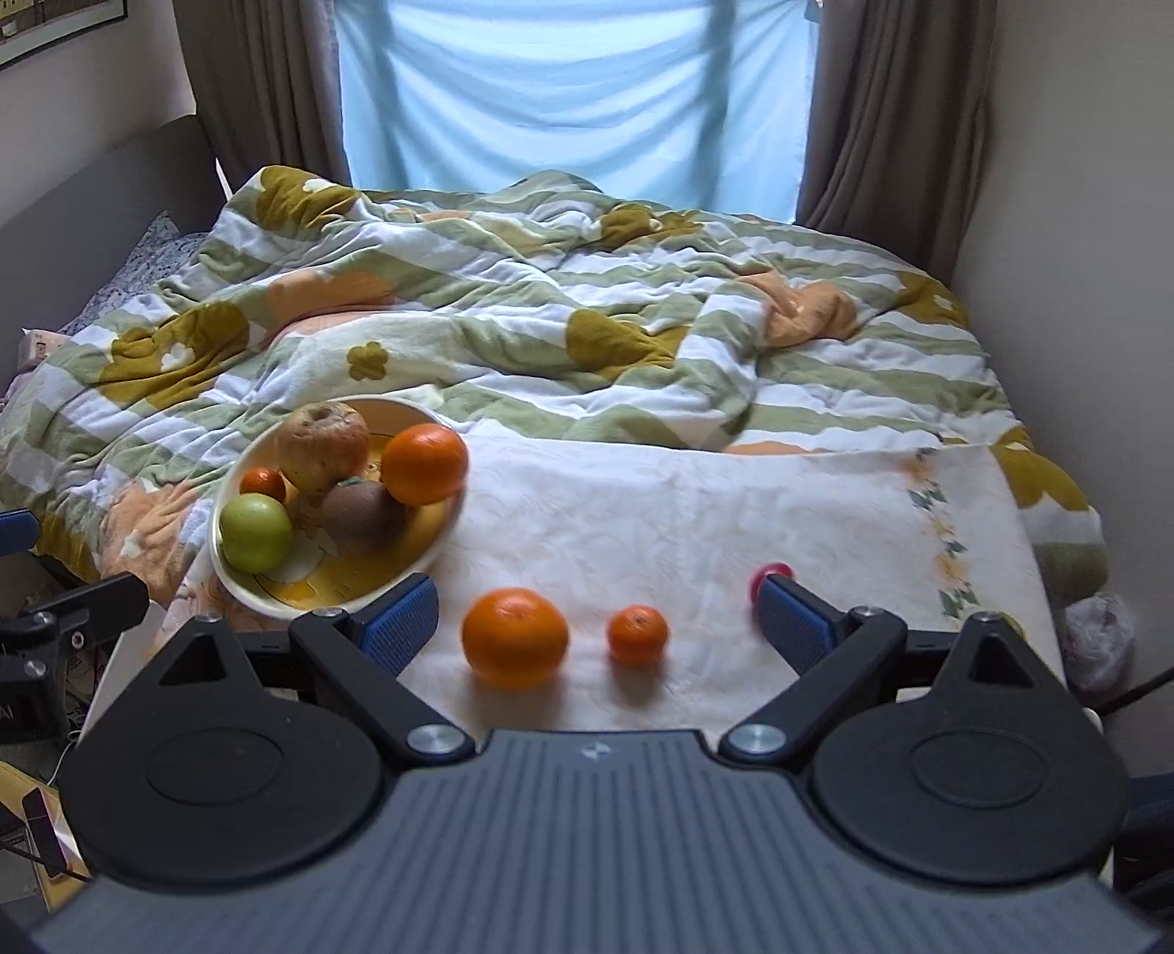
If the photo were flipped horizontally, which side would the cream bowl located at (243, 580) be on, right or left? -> right
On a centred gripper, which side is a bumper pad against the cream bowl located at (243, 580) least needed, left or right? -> right
